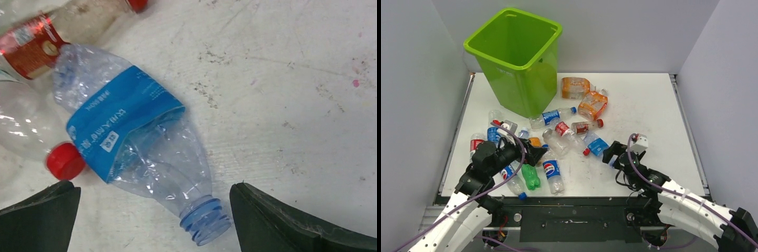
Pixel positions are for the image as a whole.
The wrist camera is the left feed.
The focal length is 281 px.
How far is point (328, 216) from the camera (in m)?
0.19
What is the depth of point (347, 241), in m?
0.07
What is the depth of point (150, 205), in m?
0.24
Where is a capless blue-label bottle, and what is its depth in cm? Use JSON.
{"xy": [135, 137], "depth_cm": 21.3}
